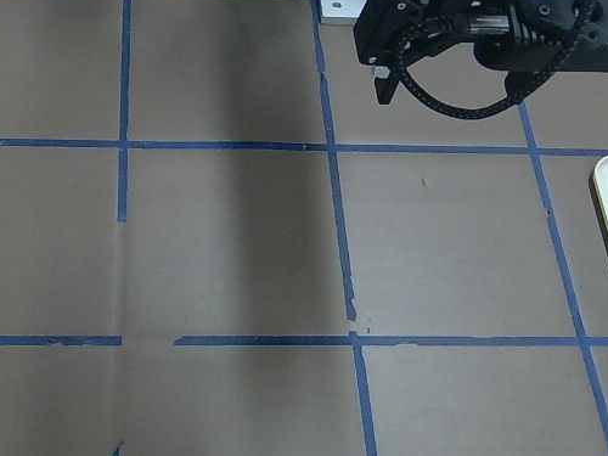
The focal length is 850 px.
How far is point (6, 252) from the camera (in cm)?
89.8
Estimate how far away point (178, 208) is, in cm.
93.4
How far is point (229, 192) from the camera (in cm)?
94.5
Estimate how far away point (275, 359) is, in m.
0.85
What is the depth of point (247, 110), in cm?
100.2
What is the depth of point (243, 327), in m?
0.86
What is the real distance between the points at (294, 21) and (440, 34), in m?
0.59
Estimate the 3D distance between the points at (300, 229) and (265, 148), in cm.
11.1
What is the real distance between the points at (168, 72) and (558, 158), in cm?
47.0
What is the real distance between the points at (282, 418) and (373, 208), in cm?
26.5
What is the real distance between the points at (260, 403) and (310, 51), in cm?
45.4
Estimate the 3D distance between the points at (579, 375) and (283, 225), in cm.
33.6
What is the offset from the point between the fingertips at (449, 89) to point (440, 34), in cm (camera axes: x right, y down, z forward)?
-2.8, -2.2, -7.4
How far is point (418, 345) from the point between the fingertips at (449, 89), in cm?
36.5
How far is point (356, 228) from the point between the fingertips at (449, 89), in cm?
36.6
